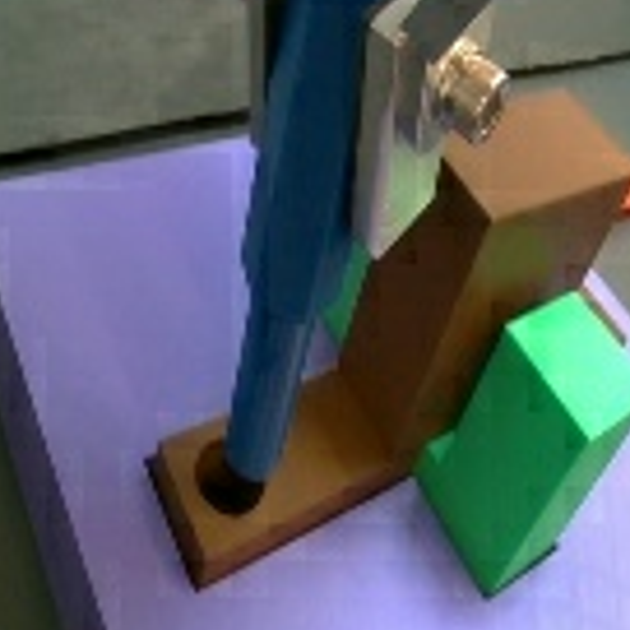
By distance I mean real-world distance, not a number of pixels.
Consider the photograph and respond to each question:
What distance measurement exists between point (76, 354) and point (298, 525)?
0.077 meters

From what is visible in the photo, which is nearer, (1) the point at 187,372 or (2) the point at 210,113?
(1) the point at 187,372

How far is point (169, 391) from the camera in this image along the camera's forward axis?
8.55 inches

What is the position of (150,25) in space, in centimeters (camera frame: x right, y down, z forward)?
(-8.3, -11.0, 36.2)

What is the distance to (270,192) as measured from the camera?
0.458 feet

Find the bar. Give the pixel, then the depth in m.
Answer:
(409, 335), 0.196 m

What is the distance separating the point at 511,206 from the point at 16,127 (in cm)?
24.6

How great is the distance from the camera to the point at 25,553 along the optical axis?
9.19 inches

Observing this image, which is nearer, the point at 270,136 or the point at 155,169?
the point at 270,136

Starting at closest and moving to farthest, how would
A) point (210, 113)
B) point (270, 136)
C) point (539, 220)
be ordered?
1. point (270, 136)
2. point (539, 220)
3. point (210, 113)

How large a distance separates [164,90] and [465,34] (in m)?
0.283

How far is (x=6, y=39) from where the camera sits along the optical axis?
1.062ft

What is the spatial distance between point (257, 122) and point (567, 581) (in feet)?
0.474

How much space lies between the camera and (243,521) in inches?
7.42

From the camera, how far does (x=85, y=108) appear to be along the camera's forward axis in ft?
1.135

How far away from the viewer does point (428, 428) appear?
21.4 centimetres

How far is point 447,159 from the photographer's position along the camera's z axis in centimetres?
17.5

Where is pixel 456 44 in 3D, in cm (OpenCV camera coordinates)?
(2.1, -3.0, 10.9)
